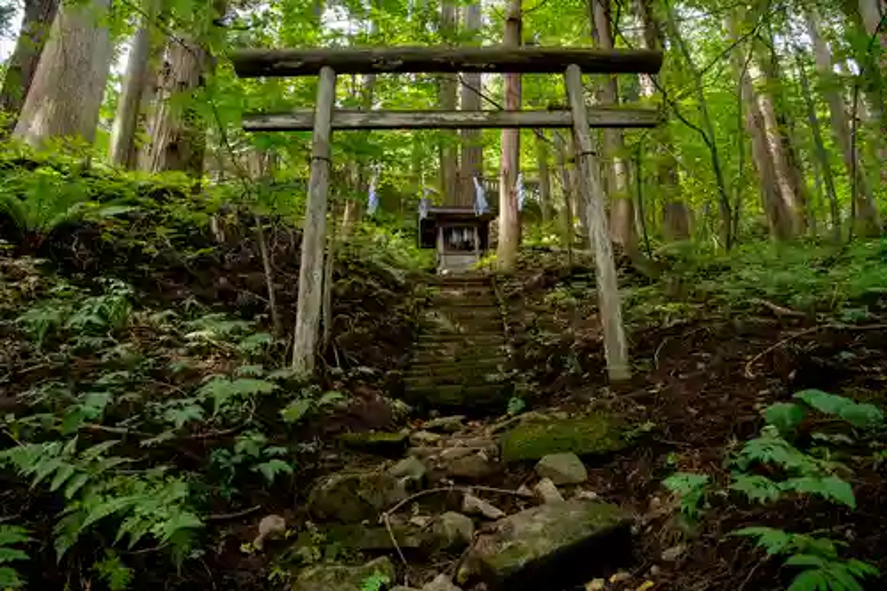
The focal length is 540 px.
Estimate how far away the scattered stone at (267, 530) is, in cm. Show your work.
Opposite edges: (252, 544), (285, 519)
True size ≈ 21.9 cm
Size in the image = sqrt((285 - 252)^2 + (544 - 519)^2) = 41 px
Depth = focal length * true size / size in the image = 540 * 21.9 / 41 = 288.4 cm
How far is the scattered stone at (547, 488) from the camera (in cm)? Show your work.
Opposite edges: (542, 477), (557, 502)
True size ≈ 16.9 cm
Size in the image = sqrt((557 - 542)^2 + (502 - 477)^2) = 29 px
Depth = focal length * true size / size in the image = 540 * 16.9 / 29 = 314.7 cm
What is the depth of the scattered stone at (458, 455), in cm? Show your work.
Opposite edges: (439, 457), (473, 448)
True size ≈ 25.4 cm
Size in the image = sqrt((473 - 439)^2 + (457 - 448)^2) = 35 px
Depth = focal length * true size / size in the image = 540 * 25.4 / 35 = 391.9 cm
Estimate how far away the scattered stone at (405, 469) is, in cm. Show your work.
Opposite edges: (390, 467), (426, 472)
True size ≈ 24.0 cm
Size in the image = sqrt((426 - 390)^2 + (472 - 467)^2) = 36 px
Depth = focal length * true size / size in the image = 540 * 24.0 / 36 = 360.0 cm
